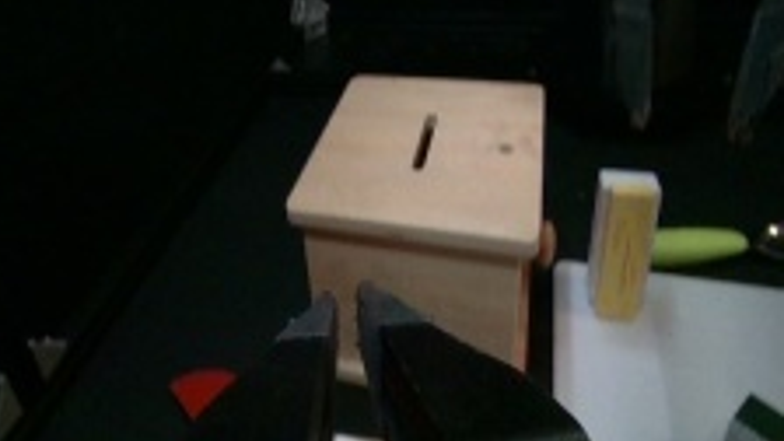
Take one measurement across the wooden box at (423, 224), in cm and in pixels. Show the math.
Physical span ≈ 13.4 cm
Edges: (303, 233), (541, 216)
Span in the image = √((541 - 303)² + (233 - 216)²) = 239 px
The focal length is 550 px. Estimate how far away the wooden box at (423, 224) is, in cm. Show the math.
Distance = focal length × physical span / span in the image = 550 × 13.4 / 239 = 30.8 cm
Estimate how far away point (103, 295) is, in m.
0.432
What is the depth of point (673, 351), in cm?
34.7
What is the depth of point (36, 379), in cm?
37.2
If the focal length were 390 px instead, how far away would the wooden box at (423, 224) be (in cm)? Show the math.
Distance = focal length × physical span / span in the image = 390 × 13.4 / 239 = 21.9 cm
